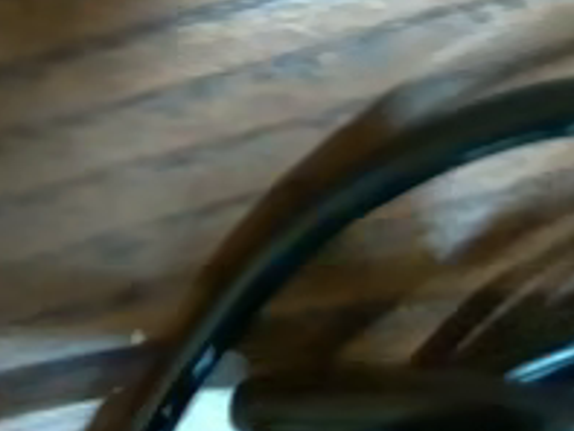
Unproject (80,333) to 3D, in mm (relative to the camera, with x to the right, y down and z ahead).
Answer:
(-18, 11, 93)

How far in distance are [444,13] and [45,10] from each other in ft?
0.11

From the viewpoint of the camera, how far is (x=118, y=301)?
0.09 metres

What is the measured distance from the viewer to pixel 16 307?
90 millimetres

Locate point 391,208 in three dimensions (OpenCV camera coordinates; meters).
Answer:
(0.010, -0.001, 0.092)

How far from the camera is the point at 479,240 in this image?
9.6 cm

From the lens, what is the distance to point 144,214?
0.09 metres

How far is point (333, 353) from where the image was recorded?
0.10 metres

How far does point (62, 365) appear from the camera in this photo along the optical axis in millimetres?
94

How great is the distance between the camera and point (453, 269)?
97 millimetres

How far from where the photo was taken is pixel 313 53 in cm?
8.2

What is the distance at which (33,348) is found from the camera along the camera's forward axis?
93 mm

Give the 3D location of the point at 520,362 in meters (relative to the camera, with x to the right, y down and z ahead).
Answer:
(0.024, 0.015, 0.098)

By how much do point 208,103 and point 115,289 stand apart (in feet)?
0.07
